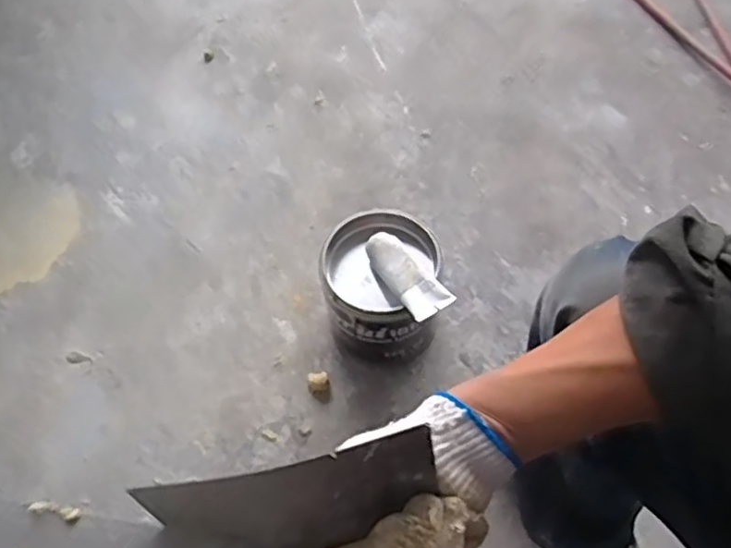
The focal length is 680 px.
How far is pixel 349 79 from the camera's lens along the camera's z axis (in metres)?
1.17

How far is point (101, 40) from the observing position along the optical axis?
1.26 metres

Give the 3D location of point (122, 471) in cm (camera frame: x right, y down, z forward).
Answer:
(-31.1, 25.5, 89.3)

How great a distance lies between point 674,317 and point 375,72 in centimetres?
91.8

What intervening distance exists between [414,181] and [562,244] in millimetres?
251

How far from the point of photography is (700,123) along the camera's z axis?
1102 mm

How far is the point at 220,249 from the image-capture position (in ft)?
3.40

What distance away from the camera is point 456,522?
14.10 inches

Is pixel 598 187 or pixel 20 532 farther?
pixel 598 187

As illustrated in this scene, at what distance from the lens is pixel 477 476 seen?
14.66 inches

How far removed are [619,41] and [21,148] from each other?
1046 millimetres

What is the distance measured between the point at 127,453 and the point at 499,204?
0.64 meters

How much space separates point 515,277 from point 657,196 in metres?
0.27

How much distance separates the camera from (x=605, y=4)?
4.083 feet

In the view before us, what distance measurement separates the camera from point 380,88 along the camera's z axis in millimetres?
1166

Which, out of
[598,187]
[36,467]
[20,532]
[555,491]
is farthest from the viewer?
[598,187]

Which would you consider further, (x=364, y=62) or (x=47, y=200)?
(x=364, y=62)

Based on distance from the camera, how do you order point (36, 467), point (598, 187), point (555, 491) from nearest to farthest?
point (555, 491) → point (36, 467) → point (598, 187)

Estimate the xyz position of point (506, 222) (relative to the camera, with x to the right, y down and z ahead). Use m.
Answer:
(0.220, -0.080, 1.040)

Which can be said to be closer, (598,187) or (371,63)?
(598,187)

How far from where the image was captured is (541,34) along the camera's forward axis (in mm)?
1220

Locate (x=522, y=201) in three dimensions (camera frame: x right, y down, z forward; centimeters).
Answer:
(24.9, -11.4, 105.6)

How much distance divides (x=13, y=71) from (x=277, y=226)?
58.7 cm
